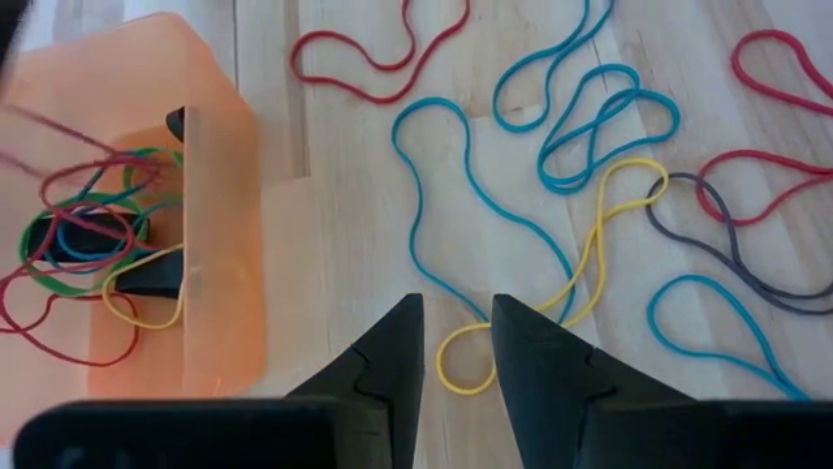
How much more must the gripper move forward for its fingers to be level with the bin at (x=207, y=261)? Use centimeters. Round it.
7 cm
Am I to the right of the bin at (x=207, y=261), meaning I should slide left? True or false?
True
